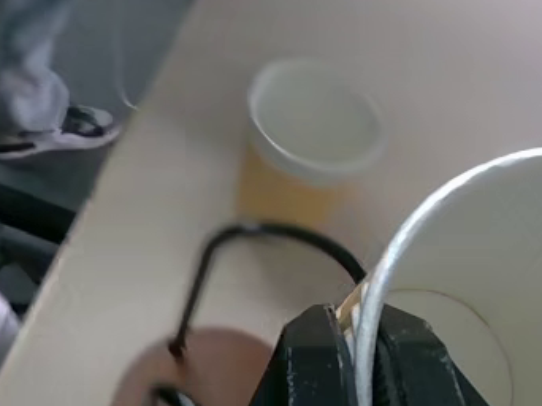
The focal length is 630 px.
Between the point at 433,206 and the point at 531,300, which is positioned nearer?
the point at 433,206

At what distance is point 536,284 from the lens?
12.5 centimetres

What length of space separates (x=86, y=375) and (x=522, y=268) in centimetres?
23.6

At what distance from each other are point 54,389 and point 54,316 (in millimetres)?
38

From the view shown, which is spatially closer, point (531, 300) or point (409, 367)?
point (409, 367)

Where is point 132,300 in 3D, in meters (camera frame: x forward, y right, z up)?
(0.328, -0.073, -0.052)

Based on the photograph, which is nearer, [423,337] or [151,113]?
[423,337]

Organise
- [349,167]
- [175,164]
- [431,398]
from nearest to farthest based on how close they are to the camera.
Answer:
1. [431,398]
2. [349,167]
3. [175,164]

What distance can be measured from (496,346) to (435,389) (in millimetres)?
80

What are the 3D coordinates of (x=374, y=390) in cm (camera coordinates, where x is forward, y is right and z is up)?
(7.2, 1.2, -2.2)

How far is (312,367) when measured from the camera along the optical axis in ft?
0.227

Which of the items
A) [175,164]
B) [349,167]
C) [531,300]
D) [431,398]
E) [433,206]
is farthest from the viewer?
[175,164]

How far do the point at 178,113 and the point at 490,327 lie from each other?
0.305 metres

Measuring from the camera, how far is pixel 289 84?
344mm

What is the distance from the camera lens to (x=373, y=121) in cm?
33.7

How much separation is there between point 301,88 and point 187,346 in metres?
0.151

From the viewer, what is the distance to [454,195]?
0.090 meters

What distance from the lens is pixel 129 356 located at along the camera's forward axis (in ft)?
1.016

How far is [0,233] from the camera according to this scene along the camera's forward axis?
3.298 feet

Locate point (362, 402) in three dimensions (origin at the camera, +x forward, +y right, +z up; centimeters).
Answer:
(6.9, 1.0, -2.3)

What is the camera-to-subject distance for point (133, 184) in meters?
0.370

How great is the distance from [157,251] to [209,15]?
0.206 meters

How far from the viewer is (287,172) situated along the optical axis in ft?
1.023
